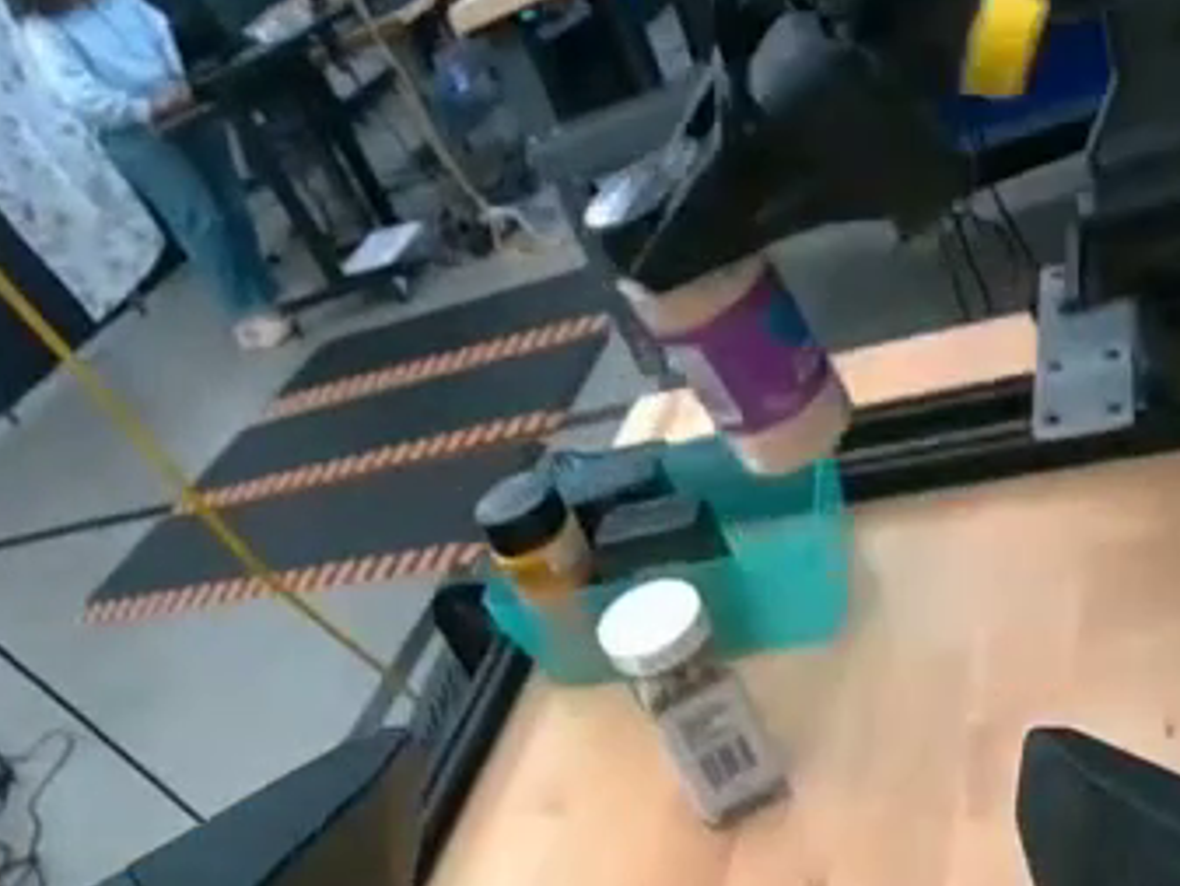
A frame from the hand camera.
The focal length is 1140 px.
Ranking the spice jar at x=653, y=632 and the purple label at x=754, y=362 by distance from the camera, which comes out farther?
Answer:
The spice jar
What width must the gripper clear to close on the spice jar at x=653, y=632?
Answer:
1.5 inches
From the image, estimate how long the spice jar at x=653, y=632 really is.
Answer:
4.3 inches
How wide must the gripper open to fit around the purple label at x=754, y=362?
Answer:
1.7 inches
I'd like to know the distance between the black lid at x=519, y=509 and the purple label at x=754, y=362.
Answer:
8.3 inches
